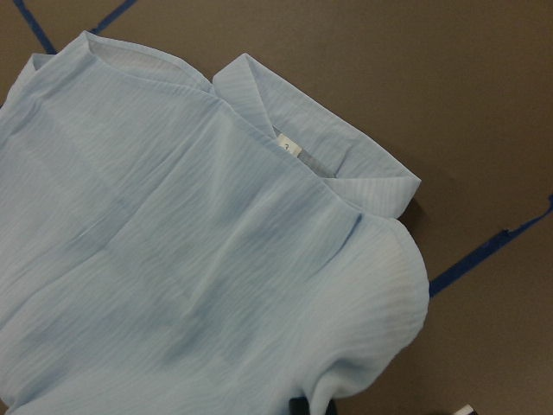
How much distance separates the camera from pixel [400, 126]? A rough figure will do. Tell me briefly. -> Looks like 34 centimetres.
Compute the depth of pixel [191, 226] in camera coordinates. A rough figure will do. Tell me briefly. -> Depth: 34 centimetres.
Camera-to-pixel [370, 162] range? A rough figure will do. Tell me briefly. -> 33 centimetres from the camera.
What's the depth of pixel [479, 295] in this frame? A rough figure will do. Tell me briefly. -> 30 centimetres or so.
Distance of pixel [306, 169] from the lens? A rough figure will do. Tell me briefly. -> I'd estimate 33 centimetres.
How far away does pixel [415, 341] sit from the point where this was shot? A rough figure will do. Tell me briefly. -> It's 31 centimetres away.
